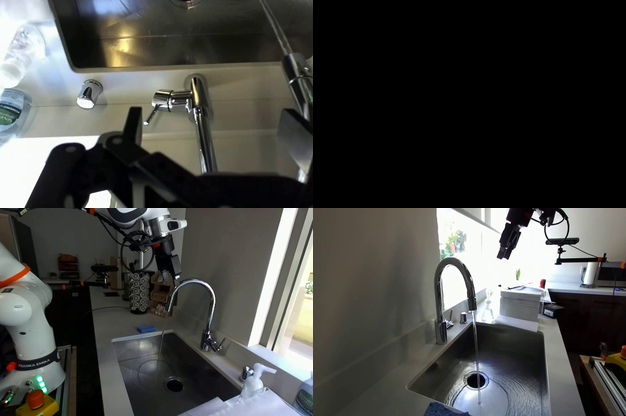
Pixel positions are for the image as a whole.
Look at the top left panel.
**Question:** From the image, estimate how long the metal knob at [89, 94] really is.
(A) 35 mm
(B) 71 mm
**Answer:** (B) 71 mm

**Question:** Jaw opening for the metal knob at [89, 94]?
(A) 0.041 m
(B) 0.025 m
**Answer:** (A) 0.041 m

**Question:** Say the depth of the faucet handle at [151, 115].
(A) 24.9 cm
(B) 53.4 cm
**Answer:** (B) 53.4 cm

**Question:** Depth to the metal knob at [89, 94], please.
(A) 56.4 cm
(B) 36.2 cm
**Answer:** (A) 56.4 cm

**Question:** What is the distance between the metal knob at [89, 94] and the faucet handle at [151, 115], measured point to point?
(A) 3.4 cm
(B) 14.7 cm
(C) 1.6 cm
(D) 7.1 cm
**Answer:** (B) 14.7 cm

